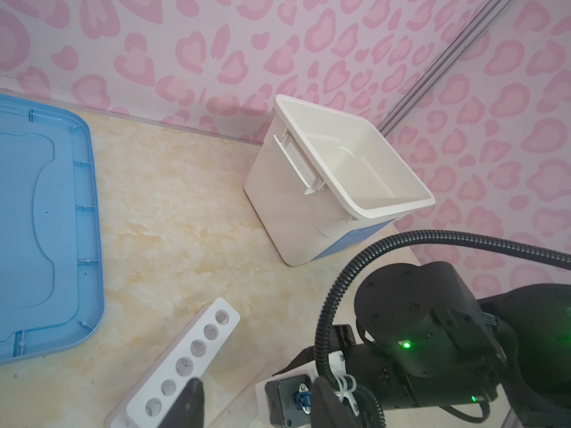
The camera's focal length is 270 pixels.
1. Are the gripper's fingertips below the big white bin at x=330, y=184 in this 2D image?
Yes.
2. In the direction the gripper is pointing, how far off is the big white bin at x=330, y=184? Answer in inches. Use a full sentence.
The remaining forward travel before the fingers are even with the big white bin at x=330, y=184 is 11.2 inches.
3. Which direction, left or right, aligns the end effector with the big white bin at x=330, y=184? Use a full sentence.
In this image, the big white bin at x=330, y=184 sits on the gripper's right.
